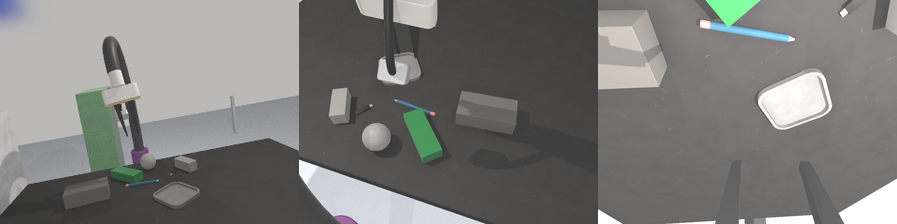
If I drew a straight line from the tray at pixel (796,99) to the pen at pixel (745,31), how long would it be, in inches? No need to be exact. Leave out the unit.
6

how far behind the pen at pixel (745,31), depth-wise, is the tray at pixel (796,99), in inches? No need to be exact. Leave out the unit.
4

Judge whether point (869,100) lies more than 30 inches away from the camera. Yes or no?
No.

In this picture, how far from the camera is point (641,78), in inches? No need to be exact. Leave out the unit.
9

ok so point (884,99) and point (649,222), which one is further away from the camera in this shot
point (649,222)

Which is closer to where the photo was taken from, point (688,205) or point (825,9)?
point (825,9)

